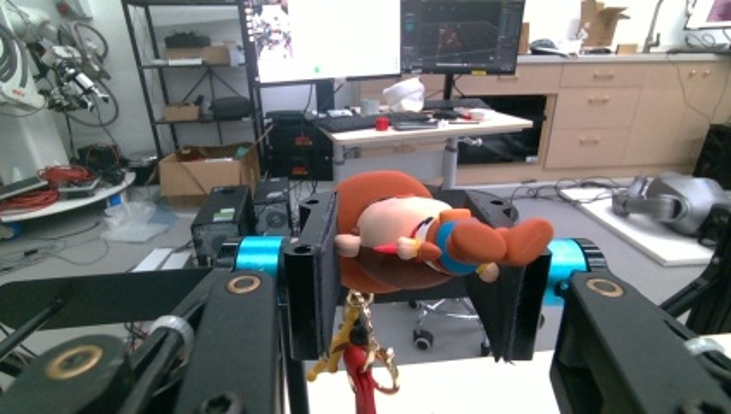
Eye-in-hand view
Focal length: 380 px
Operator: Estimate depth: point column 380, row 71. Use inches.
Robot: It's roughly 60.3 inches from the lens.
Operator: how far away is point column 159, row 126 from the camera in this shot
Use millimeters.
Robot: Maybe 2762 millimeters.
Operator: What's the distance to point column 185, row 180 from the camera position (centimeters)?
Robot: Close to 222.0 centimeters.
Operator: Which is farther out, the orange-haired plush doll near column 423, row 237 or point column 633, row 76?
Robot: Point column 633, row 76 lies farther out.
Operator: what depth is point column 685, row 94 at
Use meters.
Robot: Roughly 2.465 meters.
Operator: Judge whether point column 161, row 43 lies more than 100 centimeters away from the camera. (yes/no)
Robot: yes
